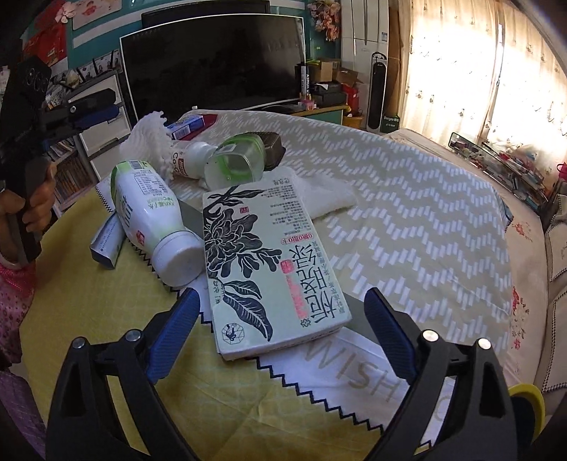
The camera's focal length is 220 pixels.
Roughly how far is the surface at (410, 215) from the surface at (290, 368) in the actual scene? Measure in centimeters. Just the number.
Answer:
17.7
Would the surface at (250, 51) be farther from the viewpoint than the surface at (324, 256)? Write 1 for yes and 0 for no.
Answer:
1
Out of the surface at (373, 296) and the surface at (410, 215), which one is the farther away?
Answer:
surface at (410, 215)
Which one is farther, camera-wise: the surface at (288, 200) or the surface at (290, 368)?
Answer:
surface at (288, 200)
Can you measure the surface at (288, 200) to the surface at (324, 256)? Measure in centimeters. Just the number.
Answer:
4.8
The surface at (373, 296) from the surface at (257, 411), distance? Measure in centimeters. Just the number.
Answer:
9.2
